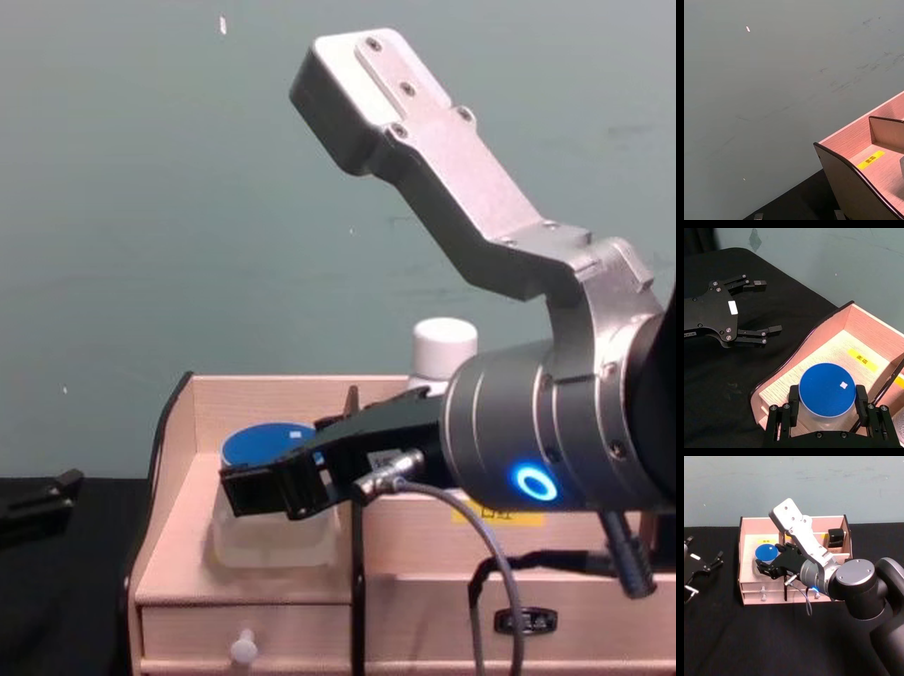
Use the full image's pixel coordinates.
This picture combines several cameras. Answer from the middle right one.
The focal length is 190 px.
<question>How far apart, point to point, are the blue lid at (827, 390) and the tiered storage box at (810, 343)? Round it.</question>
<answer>Approximately 10 cm.</answer>
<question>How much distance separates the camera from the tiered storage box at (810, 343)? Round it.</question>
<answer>Approximately 25 cm.</answer>
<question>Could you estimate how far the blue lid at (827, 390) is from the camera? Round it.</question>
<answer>Approximately 16 cm.</answer>
